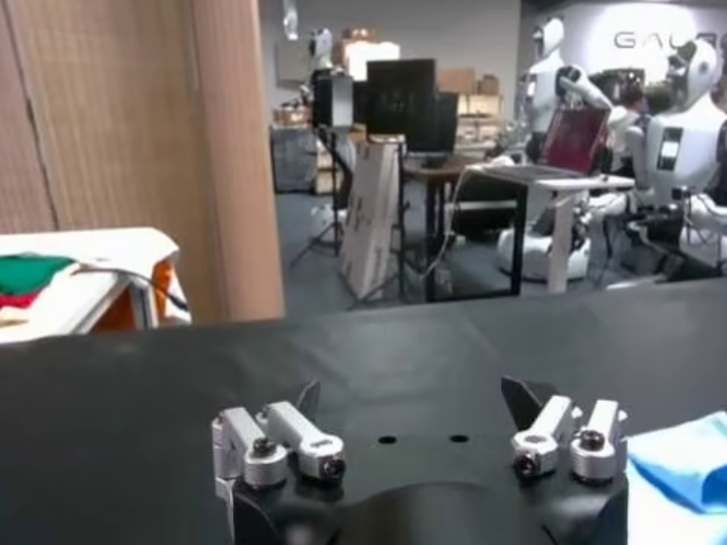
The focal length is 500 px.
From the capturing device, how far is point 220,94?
1.57 metres

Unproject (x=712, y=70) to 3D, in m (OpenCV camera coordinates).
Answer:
(1.251, -0.724, 1.678)

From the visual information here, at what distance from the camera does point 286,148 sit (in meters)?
5.78

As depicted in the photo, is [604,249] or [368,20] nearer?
[604,249]

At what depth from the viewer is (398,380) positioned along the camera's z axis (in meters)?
0.48

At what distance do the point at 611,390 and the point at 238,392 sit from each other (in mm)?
349

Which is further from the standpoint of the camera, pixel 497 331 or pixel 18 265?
pixel 18 265

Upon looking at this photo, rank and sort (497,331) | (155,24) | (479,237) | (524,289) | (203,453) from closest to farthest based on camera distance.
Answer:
(203,453) → (497,331) → (155,24) → (524,289) → (479,237)

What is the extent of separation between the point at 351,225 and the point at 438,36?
4055mm

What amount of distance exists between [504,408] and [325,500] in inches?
12.69

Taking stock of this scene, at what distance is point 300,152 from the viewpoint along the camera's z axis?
18.922 feet

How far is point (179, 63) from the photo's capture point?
1.67 metres

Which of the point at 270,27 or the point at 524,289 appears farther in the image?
the point at 270,27

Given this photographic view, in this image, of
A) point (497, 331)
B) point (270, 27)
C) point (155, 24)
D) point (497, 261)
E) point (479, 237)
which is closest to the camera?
point (497, 331)

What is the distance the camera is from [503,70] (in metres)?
6.16

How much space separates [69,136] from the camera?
153.9 cm

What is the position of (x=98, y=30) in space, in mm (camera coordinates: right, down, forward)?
(-784, -716, 1504)

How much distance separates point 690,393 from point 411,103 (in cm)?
190.8

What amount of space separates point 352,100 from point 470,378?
2693 millimetres

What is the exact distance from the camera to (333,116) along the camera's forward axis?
2.96 meters

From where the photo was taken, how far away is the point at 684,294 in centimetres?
65.9

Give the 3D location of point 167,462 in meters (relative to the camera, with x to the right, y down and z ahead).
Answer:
(-0.147, 0.144, 0.381)

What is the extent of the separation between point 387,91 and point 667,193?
122.1cm
